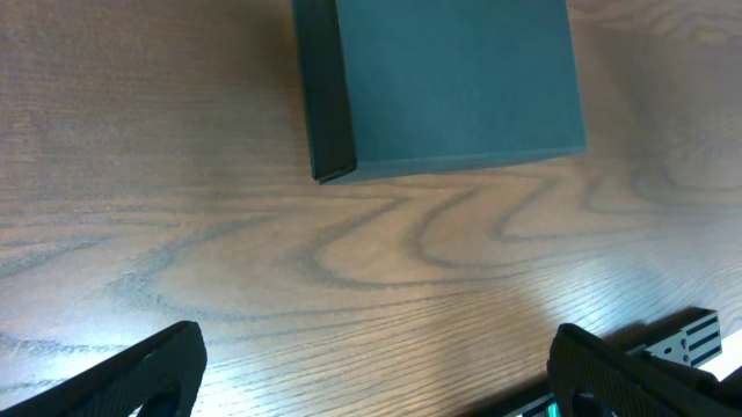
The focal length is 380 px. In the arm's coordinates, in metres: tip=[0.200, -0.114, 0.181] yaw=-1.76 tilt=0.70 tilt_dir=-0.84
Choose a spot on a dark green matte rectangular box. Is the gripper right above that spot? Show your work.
Dark green matte rectangular box: at (442, 90)
Where the gripper would land: (249, 274)
Offset right in the image: about 0.101 m
Offset up in the image: about 0.121 m
Image right, in the arm's axes = (cos(yaw), sin(yaw)) = (cos(-1.76), sin(-1.76)) = (-0.188, -0.982)
Image up, in the arm's axes = (-sin(yaw), cos(yaw)) = (0.982, -0.188)
Move = offset right * image right + offset up * image up = 0.101 * (-0.188, -0.982) + 0.121 * (0.982, -0.188) = (0.100, -0.122) m
Goal = tip + move = (0.200, -0.114) + (0.100, -0.122) = (0.300, -0.236) m
Distance to move = sqrt(0.100^2 + (-0.122)^2) = 0.158 m
Lined up (within 0.02 m)? 0.158 >= 0.02, so no
